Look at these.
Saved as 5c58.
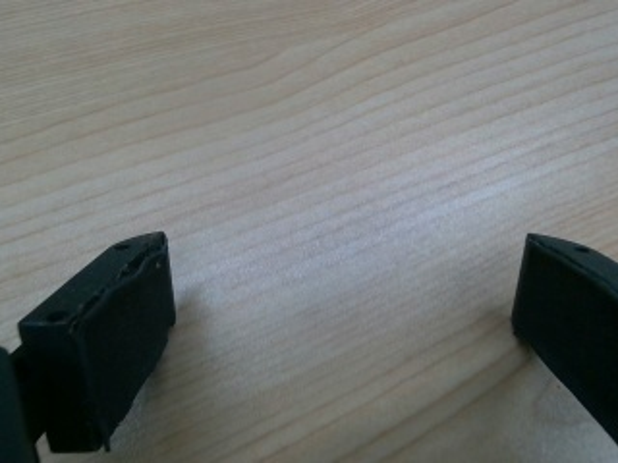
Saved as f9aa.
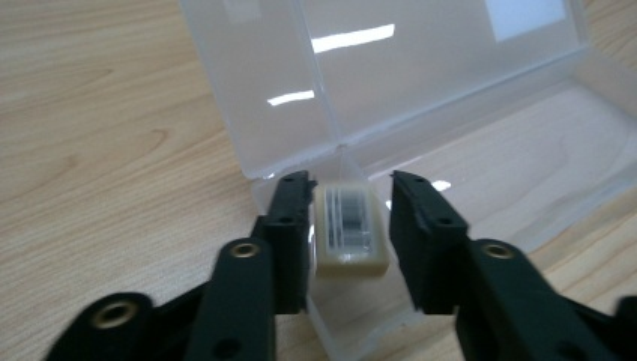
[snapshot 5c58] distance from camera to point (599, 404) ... 6.9 cm
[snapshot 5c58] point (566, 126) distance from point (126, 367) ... 13.9 cm
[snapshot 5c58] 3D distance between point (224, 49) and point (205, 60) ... 0.8 cm
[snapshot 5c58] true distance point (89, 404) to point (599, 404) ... 8.1 cm
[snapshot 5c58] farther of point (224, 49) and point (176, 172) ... Point (224, 49)
